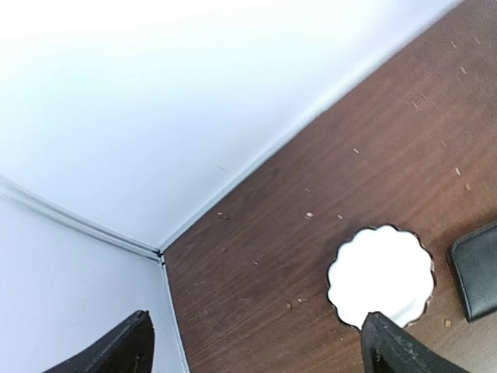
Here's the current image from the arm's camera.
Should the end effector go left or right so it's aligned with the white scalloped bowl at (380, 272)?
Right.
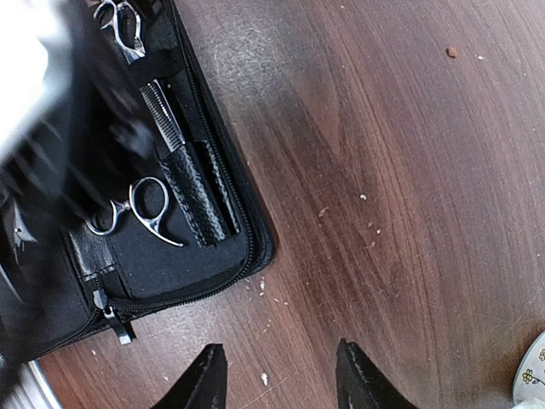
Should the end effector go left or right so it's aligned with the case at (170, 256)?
Left.
